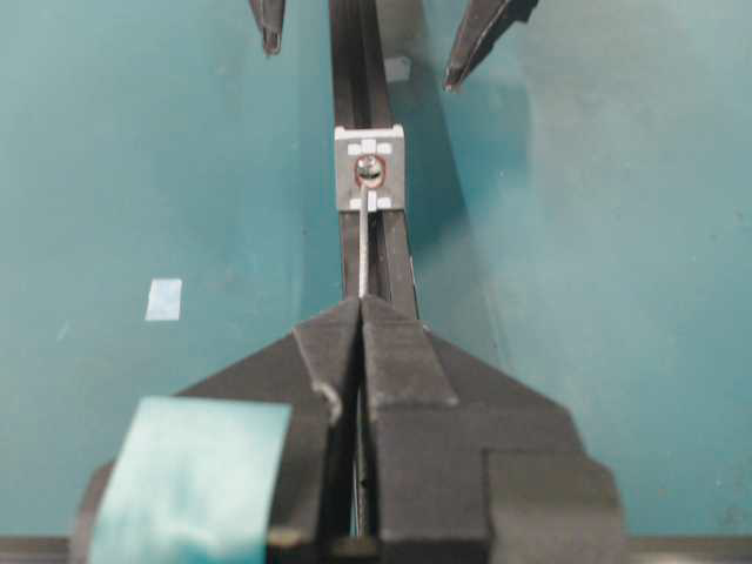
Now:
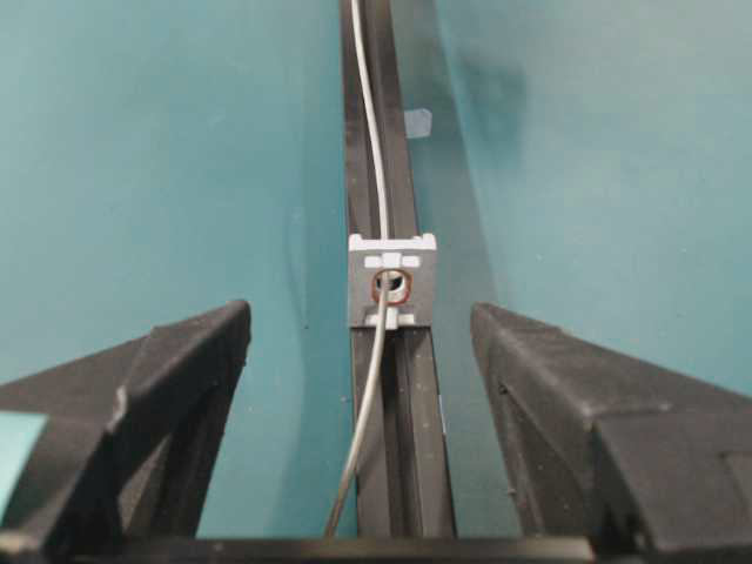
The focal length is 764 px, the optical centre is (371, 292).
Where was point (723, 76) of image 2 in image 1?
[670, 22]
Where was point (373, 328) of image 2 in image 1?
[357, 211]
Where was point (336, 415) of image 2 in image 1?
[331, 297]
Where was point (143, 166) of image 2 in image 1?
[159, 110]
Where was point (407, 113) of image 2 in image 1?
[387, 60]
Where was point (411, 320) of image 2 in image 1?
[388, 203]
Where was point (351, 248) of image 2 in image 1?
[337, 138]
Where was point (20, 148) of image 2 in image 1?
[51, 99]
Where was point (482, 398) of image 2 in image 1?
[453, 282]
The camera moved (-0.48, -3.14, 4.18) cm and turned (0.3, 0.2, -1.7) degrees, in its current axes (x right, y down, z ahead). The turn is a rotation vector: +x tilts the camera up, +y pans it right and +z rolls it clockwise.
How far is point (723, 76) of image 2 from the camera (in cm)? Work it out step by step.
Match in image 1: (670, 22)
Lens distortion: small
Without the rotation = (670, 22) rotated by (-0.3, -0.2, 1.7) degrees = (674, 36)
Shift in x = 674 - 723 = -49 px
Pixels from centre = 674 - 371 = 303 px
Depth = (focal length * move right - pixels from centre * move ahead) / shift = (764 * (-0.48) - 303 * 4.18) / (-49) = (-366.72 - 1266.54) / (-49) = -1633.26 / (-49) = 33.3 cm
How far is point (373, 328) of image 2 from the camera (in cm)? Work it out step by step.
Match in image 1: (357, 211)
Lens distortion: small
Without the rotation = (357, 211) rotated by (-0.3, -0.2, 1.7) degrees = (357, 215)
Shift in y = 215 - 328 = -113 px
Pixels from centre = 215 - 292 = -77 px
Depth = (focal length * move down - pixels from centre * move ahead) / shift = (764 * (-3.14) - (-77) * 4.18) / (-113) = (-2398.96 - (-321.86)) / (-113) = -2077.1 / (-113) = 18.4 cm
